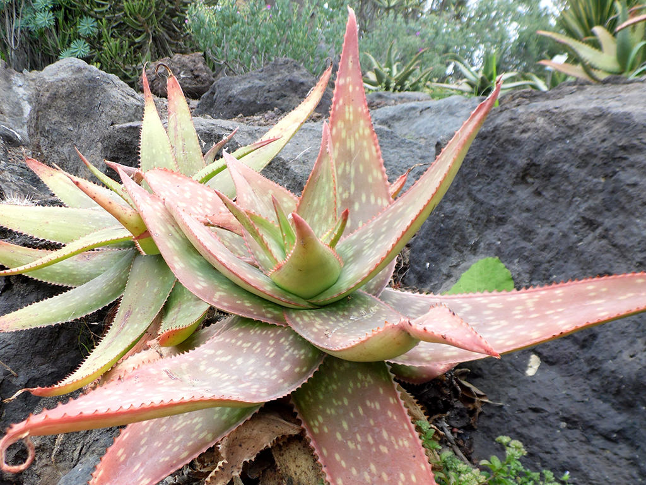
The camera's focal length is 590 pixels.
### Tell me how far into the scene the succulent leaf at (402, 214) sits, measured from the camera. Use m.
About 0.487m.

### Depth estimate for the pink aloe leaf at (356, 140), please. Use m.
About 0.551m.

